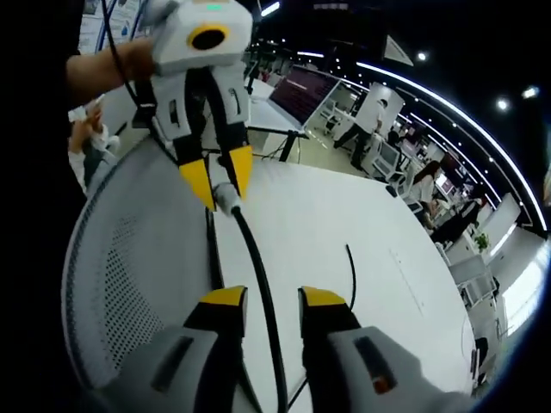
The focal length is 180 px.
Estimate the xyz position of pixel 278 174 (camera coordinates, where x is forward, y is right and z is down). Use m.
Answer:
(0.632, 0.012, -0.122)

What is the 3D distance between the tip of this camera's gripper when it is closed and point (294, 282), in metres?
0.250

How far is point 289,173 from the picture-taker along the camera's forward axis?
665 mm

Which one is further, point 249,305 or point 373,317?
point 373,317

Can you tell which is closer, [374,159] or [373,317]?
[373,317]

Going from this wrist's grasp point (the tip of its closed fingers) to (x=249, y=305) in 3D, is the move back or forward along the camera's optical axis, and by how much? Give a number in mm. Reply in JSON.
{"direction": "forward", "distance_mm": 165}

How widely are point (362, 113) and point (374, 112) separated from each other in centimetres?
31.6

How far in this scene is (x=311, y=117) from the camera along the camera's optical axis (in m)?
0.558

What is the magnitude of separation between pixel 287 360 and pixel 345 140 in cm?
412.6

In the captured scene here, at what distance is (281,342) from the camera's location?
0.255 meters

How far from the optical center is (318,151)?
3.212m

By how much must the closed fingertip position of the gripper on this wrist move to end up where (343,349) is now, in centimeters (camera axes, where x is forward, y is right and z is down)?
(-7.8, 2.1, -1.1)

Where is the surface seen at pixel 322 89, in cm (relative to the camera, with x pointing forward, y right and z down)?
(52.9, 16.8, -42.2)

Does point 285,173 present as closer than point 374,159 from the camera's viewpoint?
Yes

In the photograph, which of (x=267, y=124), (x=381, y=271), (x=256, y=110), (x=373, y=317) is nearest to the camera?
(x=373, y=317)

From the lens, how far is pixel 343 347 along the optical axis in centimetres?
4.9

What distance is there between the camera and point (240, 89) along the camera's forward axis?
131mm

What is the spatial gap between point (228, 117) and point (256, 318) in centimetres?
30.3

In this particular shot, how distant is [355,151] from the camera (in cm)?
340.2

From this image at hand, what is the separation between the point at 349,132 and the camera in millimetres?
3482

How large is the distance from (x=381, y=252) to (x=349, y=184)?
382mm

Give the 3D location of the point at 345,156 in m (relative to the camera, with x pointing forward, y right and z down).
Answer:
(3.737, 1.578, -1.178)

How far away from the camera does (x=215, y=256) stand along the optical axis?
0.349 metres

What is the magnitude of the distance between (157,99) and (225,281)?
30.1cm

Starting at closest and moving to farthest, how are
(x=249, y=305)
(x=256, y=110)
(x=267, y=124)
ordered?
(x=249, y=305) → (x=267, y=124) → (x=256, y=110)

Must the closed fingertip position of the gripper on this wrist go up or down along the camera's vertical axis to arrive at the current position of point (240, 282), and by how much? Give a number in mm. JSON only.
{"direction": "down", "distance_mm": 77}

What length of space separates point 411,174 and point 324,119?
124.18 inches
